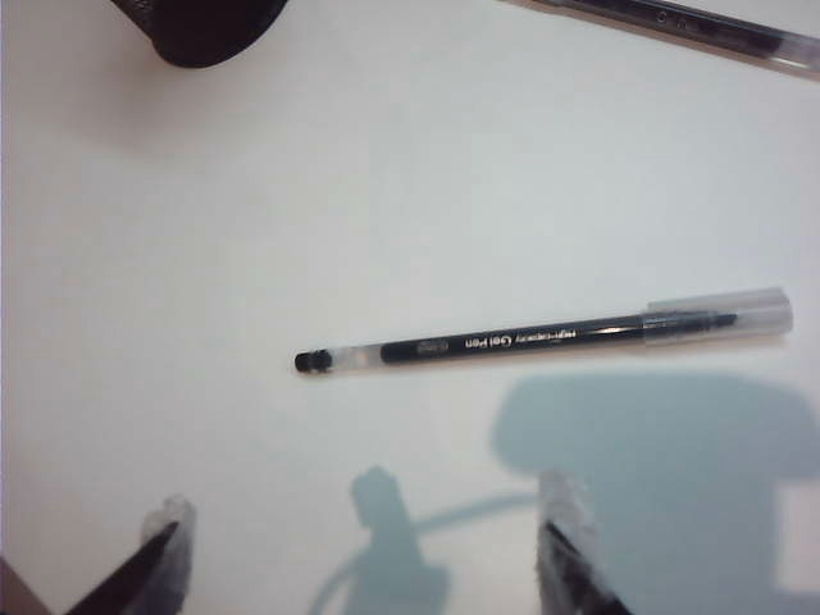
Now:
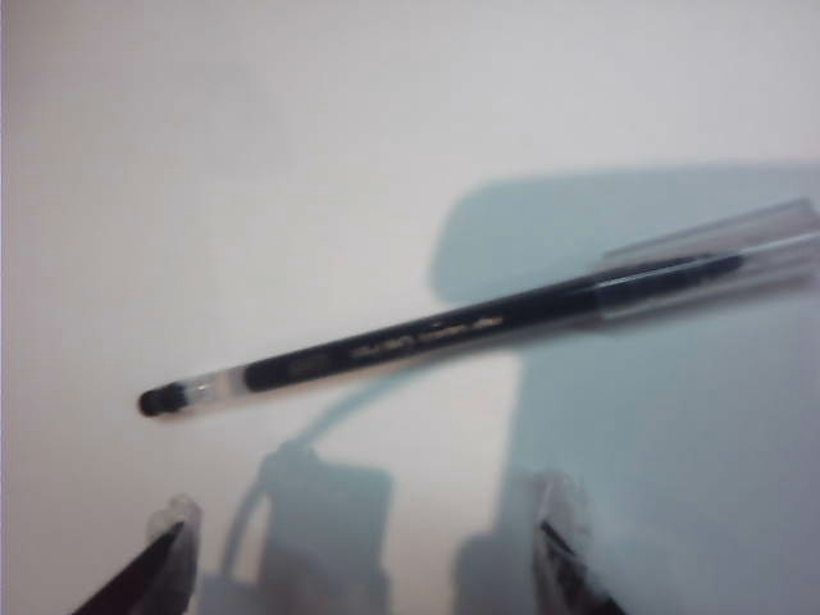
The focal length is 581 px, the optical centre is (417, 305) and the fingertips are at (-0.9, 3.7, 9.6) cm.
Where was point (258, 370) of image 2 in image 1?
[391, 348]
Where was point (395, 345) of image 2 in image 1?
[498, 341]
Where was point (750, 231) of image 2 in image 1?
[744, 300]
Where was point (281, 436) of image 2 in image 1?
[399, 399]
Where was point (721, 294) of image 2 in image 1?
[723, 337]
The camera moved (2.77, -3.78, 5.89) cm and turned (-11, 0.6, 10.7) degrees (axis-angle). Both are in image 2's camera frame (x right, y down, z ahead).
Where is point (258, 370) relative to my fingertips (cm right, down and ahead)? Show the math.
Match in image 1: (391, 348)
Lens distortion: small
With the camera's turn undone = (391, 348) rotated by (11, -0.6, -10.7) degrees = (383, 241)
Shift in y = 241 - 370 = -129 px
Pixels from centre = 241 - 305 = -64 px
Depth = (focal length * move down - pixels from centre * move ahead) / shift = (581 * (-3.78) - (-64) * 5.89) / (-129) = (-2196.18 - (-376.96)) / (-129) = -1819.22 / (-129) = 14.1 cm
Right of the camera = (x - centre x) * depth / focal length = (258 - 417) * 14.1 / 581 = -3.9 cm
Down from the camera = (y - centre y) * depth / focal length = (370 - 305) * 14.1 / 581 = 1.6 cm
From the fingertips = (right, down, depth) - fingertips = (-3.9, 1.6, 14.1) - (-0.9, 3.7, 9.6) = (-3.0, -2.1, 4.5) cm
If I closed now, would that point be between the fingertips? no
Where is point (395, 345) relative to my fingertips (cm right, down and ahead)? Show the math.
Match in image 1: (498, 341)
Lens distortion: small
With the camera's turn undone = (498, 341) rotated by (11, -0.6, -10.7) degrees = (487, 214)
Shift in y = 214 - 345 = -131 px
Pixels from centre = 214 - 305 = -91 px
Depth = (focal length * move down - pixels from centre * move ahead) / shift = (581 * (-3.78) - (-91) * 5.89) / (-131) = (-2196.18 - (-535.99)) / (-131) = -1660.19 / (-131) = 12.7 cm
Right of the camera = (x - centre x) * depth / focal length = (395 - 417) * 12.7 / 581 = -0.5 cm
Down from the camera = (y - centre y) * depth / focal length = (345 - 305) * 12.7 / 581 = 0.9 cm
From the fingertips = (right, down, depth) - fingertips = (-0.5, 0.9, 12.7) - (-0.9, 3.7, 9.6) = (0.4, -2.8, 3.1) cm
If I closed now, would that point be between the fingertips? no
